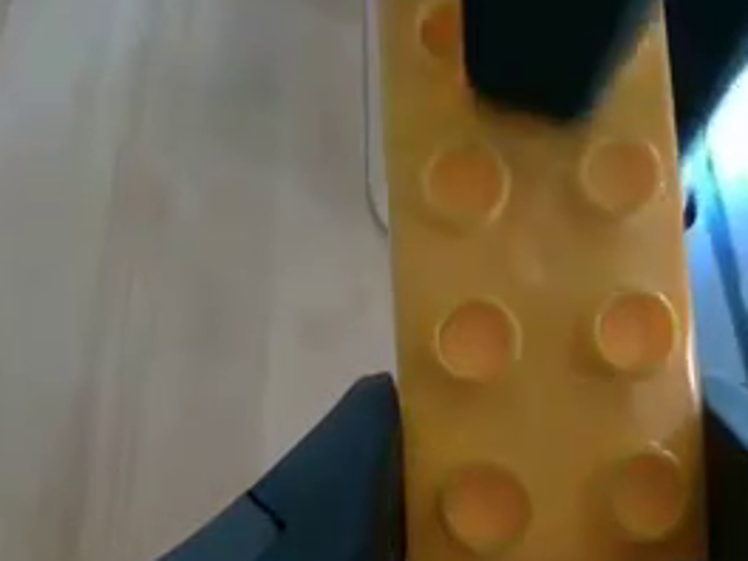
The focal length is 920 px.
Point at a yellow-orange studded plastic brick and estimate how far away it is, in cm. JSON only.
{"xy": [536, 205], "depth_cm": 9.5}
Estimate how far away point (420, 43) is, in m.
0.097
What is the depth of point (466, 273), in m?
0.094
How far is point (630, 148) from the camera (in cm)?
9.5
